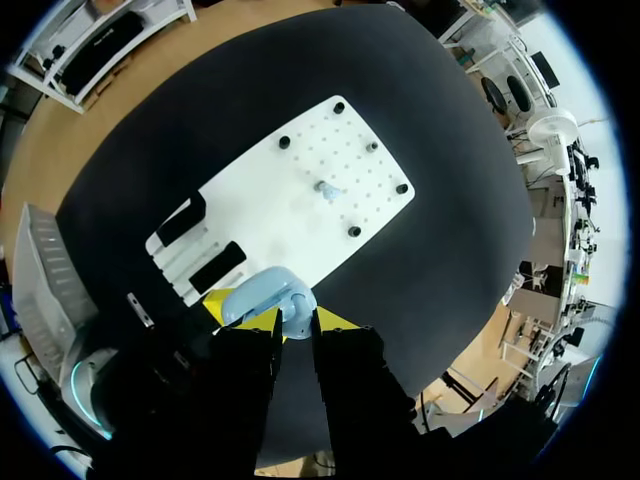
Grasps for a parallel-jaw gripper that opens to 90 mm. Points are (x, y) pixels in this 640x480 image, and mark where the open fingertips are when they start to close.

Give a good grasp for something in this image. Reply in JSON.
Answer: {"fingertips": [[176, 204], [199, 236]]}

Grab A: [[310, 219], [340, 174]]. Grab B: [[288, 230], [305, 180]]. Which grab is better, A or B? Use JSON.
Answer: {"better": "A", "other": "misses"}

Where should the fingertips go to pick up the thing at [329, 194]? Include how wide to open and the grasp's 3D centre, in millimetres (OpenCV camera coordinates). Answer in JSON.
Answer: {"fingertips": [[316, 210], [331, 180]], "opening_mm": 35, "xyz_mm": [18, -39, 214]}

